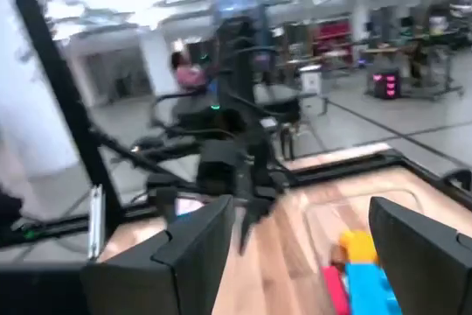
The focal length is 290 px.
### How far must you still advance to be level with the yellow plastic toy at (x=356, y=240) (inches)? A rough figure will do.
It's 11 in.

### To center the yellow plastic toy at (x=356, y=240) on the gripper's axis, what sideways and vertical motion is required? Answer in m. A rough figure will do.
You'd move 0.11 m to the right and 0.21 m down.

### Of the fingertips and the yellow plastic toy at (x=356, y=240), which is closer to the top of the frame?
The fingertips are closer to the top edge than the yellow plastic toy at (x=356, y=240).

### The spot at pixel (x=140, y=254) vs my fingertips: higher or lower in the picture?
The spot at pixel (x=140, y=254) is lower in the picture.

